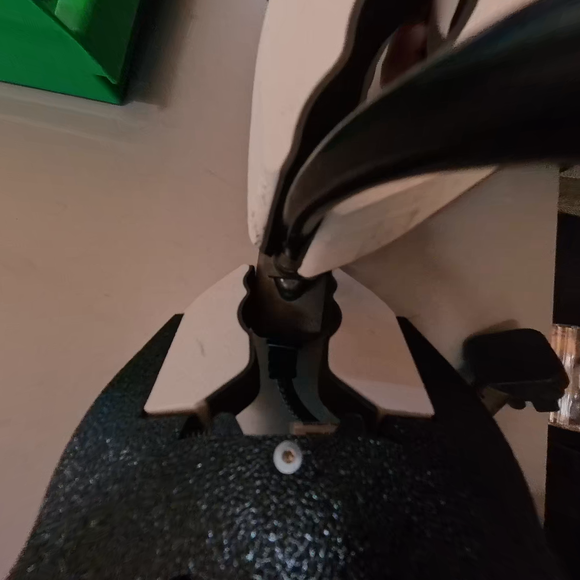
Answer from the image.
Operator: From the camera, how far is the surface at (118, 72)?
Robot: Approx. 5 inches
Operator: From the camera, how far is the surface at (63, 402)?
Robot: Approx. 6 inches
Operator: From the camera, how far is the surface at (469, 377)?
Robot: Approx. 6 inches
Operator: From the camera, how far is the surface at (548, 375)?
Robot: Approx. 4 inches
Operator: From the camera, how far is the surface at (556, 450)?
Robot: Approx. 7 inches
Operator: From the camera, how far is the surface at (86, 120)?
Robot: Approx. 6 inches
